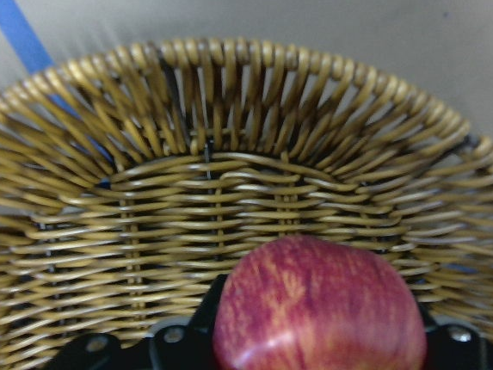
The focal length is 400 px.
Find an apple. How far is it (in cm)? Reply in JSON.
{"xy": [308, 303], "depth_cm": 10.2}
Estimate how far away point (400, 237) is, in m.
0.18
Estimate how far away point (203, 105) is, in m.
0.15
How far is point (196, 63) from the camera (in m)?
0.12
